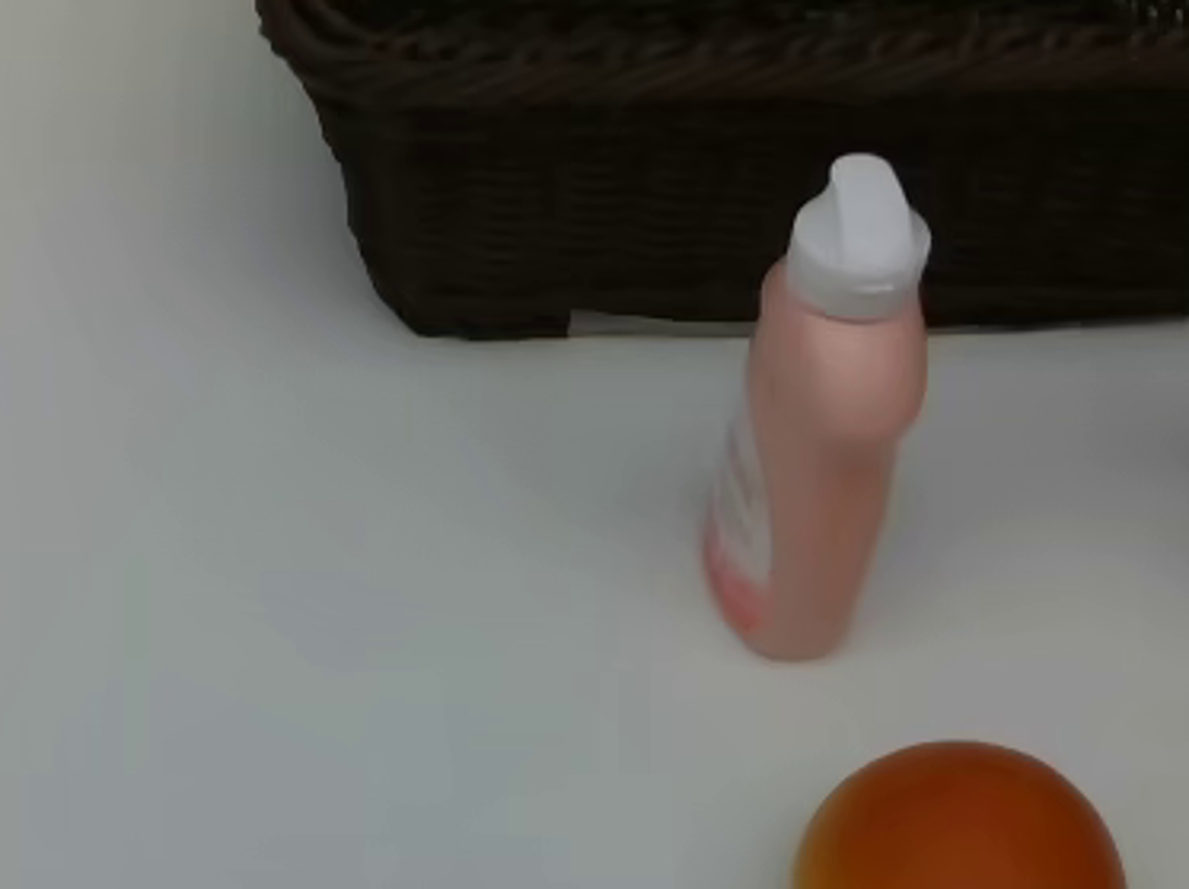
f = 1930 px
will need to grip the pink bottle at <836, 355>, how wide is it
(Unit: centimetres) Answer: 3.6 cm
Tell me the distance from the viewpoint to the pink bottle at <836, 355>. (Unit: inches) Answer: 16.1 in
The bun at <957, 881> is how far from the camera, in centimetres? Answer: 38.6 cm
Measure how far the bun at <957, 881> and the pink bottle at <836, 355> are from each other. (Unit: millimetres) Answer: 112 mm
